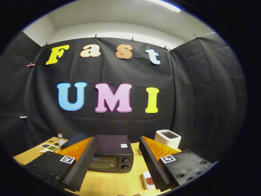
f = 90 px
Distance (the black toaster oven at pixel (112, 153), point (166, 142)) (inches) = 14.0
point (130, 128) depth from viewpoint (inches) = 32.8
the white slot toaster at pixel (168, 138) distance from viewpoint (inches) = 18.5
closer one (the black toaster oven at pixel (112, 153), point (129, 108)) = black toaster oven at pixel (112, 153)
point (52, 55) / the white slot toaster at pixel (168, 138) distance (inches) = 59.2
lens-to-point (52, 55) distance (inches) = 25.3
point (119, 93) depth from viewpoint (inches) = 33.5
